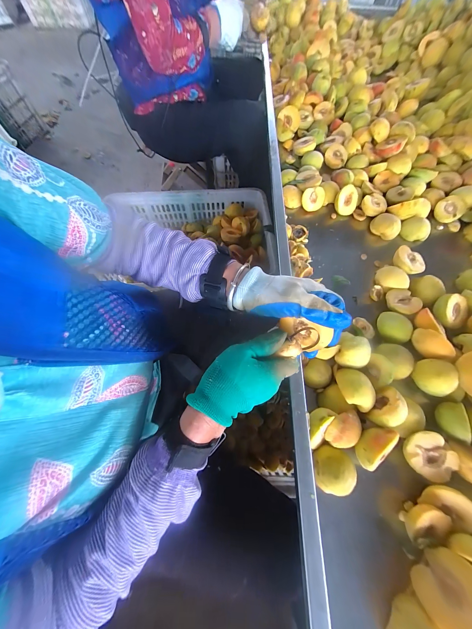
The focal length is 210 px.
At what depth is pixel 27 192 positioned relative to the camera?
0.174m

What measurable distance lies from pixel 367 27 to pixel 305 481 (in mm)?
1645

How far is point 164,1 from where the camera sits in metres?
0.506

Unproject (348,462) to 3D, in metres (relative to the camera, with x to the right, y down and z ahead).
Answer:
(0.154, 0.203, 0.288)

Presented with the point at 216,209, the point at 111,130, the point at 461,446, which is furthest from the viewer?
the point at 111,130

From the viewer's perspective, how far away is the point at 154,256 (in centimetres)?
28.0

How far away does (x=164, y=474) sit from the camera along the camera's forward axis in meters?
0.193

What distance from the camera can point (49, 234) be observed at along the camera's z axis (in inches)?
7.80

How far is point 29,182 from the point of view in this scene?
0.177 meters

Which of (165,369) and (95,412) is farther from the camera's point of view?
(165,369)

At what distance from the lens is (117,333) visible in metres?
0.220

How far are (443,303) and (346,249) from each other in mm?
207

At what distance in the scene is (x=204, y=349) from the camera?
383mm

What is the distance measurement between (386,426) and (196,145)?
97.3 centimetres

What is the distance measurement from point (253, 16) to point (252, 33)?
5.5cm

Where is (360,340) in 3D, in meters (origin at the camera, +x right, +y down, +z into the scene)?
(0.198, 0.041, 0.335)

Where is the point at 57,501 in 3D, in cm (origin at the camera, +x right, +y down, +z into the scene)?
(-13.9, 14.7, 16.5)

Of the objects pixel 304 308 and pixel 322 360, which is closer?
pixel 304 308

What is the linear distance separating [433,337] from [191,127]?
92.0 cm

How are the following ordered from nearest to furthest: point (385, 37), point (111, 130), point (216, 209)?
point (216, 209)
point (385, 37)
point (111, 130)

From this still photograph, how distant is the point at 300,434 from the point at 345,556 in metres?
0.176

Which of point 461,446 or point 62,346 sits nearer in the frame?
point 62,346

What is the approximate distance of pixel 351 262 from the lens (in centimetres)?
47.3
